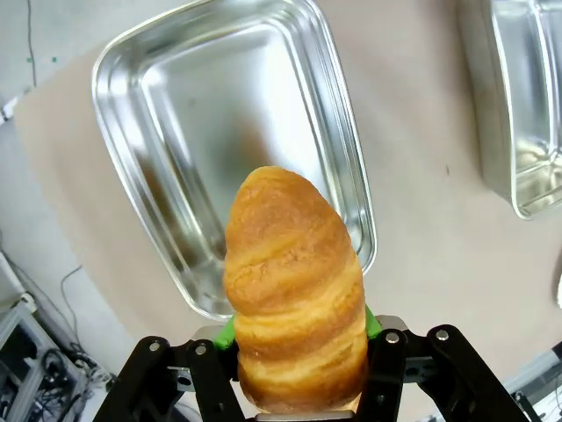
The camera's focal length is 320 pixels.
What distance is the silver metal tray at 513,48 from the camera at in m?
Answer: 0.19 meters
